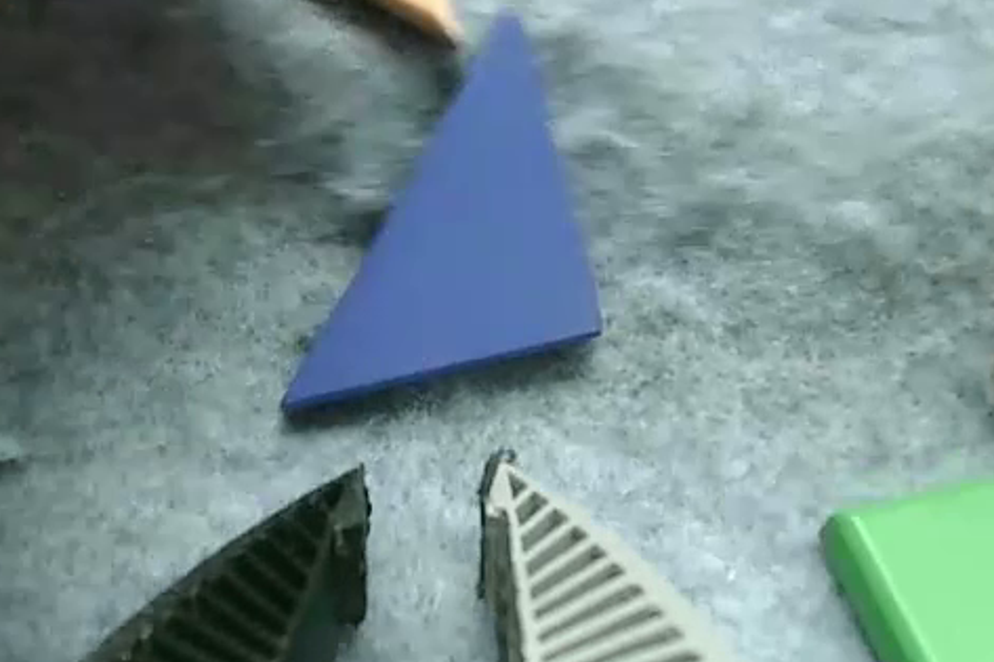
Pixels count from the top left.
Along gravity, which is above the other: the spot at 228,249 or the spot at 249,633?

the spot at 249,633

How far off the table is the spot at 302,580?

1.1 inches

